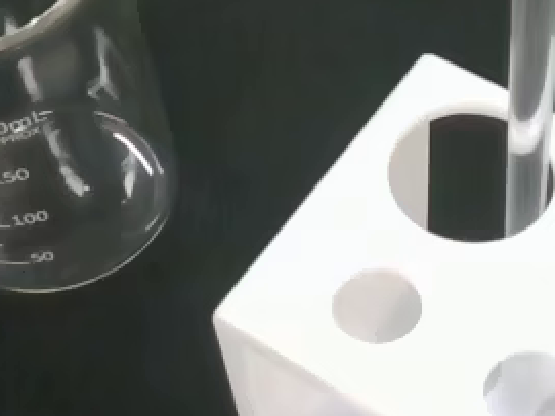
So how far away from us is the surface at x=175, y=70 in this picture, in centimeters? Tell me briefly. Answer: Roughly 36.9 cm.
What is the direct line distance between the surface at x=394, y=54 and the surface at x=9, y=93, in centimeters? Tell me briefly. Answer: Looks like 14.0 cm.
I want to know how far the surface at x=185, y=373 is from the surface at x=527, y=218. (Unit: centimeters) Tell me briefly. Answer: Close to 11.7 cm.
Which is closest to the camera between the surface at x=394, y=54 and the surface at x=185, y=373? Tell me briefly. Answer: That's the surface at x=185, y=373.
Order the surface at x=482, y=316 and the surface at x=273, y=95 by distance to the camera: which is closest? Tell me briefly. Answer: Looks like the surface at x=482, y=316.
How far is the surface at x=9, y=93 from where the picture was taken, in centimeters? Tell me briefly. Answer: 25.8 cm.
Tell me the distance between the camera and the surface at x=527, y=218. (Unit: centimeters) Tell me briefly. Answer: Close to 22.8 cm.
What's the as-the-crow-flies distance from the surface at x=175, y=70 to the surface at x=482, y=316, in centimeters? Tell me briefly. Answer: It's about 17.7 cm.
